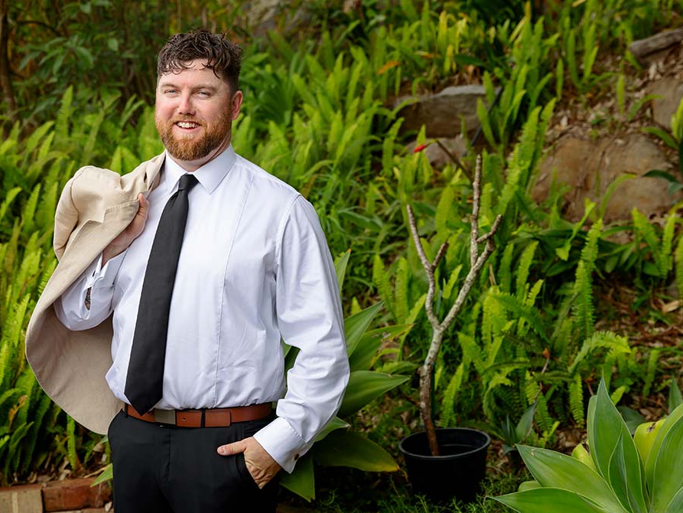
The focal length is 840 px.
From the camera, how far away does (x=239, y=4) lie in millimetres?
7241

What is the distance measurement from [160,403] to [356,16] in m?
5.44

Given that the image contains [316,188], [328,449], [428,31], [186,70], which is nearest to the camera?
[186,70]

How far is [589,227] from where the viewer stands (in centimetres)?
451

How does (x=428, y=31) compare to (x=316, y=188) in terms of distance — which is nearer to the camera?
(x=316, y=188)

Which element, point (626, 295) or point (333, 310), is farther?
point (626, 295)

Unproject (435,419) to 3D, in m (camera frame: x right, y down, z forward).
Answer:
(0.39, 0.67, 3.47)

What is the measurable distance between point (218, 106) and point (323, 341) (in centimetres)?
64

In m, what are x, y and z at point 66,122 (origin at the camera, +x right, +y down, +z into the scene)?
(-1.72, -0.83, 5.18)

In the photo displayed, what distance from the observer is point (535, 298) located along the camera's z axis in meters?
3.71

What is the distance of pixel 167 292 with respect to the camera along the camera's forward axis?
6.80ft

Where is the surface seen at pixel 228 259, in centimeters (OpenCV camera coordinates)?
(-28, 1, 206)

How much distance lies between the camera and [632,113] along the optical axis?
5095mm

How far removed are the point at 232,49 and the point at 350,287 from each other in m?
2.32

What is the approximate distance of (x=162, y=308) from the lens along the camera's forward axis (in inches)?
81.2

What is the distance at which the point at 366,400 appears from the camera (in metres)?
2.96

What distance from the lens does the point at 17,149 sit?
17.4 feet

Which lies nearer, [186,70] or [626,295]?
[186,70]

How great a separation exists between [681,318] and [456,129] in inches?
86.2

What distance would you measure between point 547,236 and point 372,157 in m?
1.69

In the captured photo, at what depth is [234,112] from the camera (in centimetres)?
216

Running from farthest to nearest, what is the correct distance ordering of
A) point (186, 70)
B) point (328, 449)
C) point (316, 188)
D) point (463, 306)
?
point (316, 188) → point (463, 306) → point (328, 449) → point (186, 70)

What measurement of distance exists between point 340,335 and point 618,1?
186 inches
